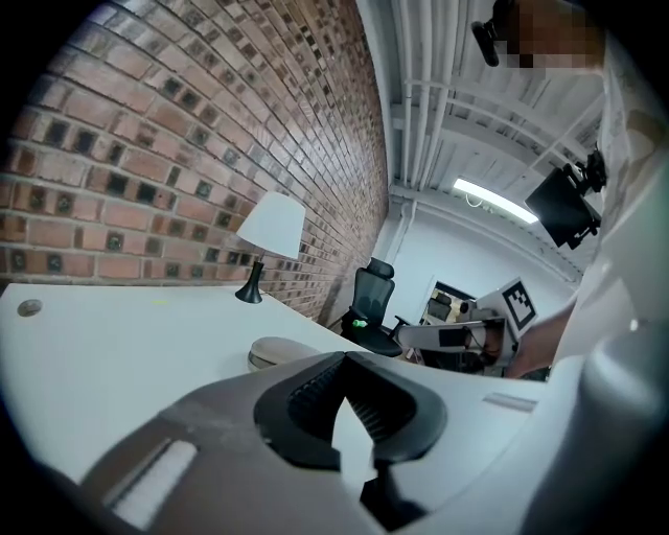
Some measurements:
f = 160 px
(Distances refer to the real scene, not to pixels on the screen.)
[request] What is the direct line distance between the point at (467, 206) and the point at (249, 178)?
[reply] approximately 3.12 m
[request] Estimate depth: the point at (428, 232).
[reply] approximately 2.73 m
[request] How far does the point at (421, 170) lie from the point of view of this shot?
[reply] approximately 1.84 m
